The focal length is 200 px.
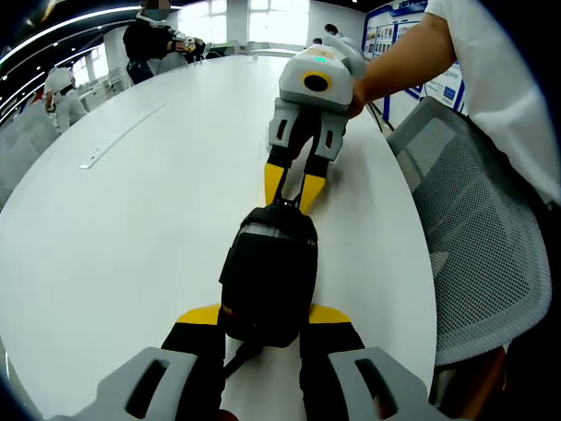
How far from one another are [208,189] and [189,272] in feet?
0.345

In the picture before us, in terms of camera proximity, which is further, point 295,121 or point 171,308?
point 295,121

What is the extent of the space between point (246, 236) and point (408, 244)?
207mm

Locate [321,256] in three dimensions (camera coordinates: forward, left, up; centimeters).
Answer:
(18.0, -3.9, -4.3)

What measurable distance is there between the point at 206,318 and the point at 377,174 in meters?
0.298

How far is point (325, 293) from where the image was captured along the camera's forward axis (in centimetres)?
15.6

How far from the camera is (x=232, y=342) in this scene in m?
0.121

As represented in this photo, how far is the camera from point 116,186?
21.1cm

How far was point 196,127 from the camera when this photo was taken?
1.064 ft

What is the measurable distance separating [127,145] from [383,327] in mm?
486

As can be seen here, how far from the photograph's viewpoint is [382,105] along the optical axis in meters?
2.439

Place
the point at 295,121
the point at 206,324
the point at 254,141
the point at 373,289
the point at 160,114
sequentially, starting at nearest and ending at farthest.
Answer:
1. the point at 206,324
2. the point at 373,289
3. the point at 295,121
4. the point at 254,141
5. the point at 160,114

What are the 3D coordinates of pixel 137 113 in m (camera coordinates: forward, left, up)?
(0.404, 0.415, 0.293)

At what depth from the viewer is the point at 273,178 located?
20.3cm

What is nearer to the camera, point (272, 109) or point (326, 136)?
point (326, 136)

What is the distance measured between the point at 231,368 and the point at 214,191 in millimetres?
185

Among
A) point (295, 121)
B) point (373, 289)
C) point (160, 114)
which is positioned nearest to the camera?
point (373, 289)

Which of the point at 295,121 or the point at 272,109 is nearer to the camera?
the point at 295,121

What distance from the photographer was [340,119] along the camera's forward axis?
19.9cm

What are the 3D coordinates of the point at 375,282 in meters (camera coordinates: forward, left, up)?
(0.165, -0.094, -0.069)

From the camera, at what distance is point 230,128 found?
0.325m

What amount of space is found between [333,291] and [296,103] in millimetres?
194

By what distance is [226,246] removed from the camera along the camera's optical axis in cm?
17.6
